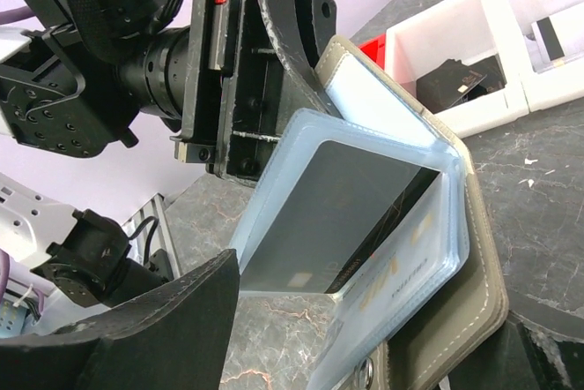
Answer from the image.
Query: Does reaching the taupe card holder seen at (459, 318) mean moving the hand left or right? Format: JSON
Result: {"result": "right"}
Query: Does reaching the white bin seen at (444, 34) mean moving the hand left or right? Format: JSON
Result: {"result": "right"}
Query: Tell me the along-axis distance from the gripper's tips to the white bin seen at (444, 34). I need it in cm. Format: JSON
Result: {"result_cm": 37.2}
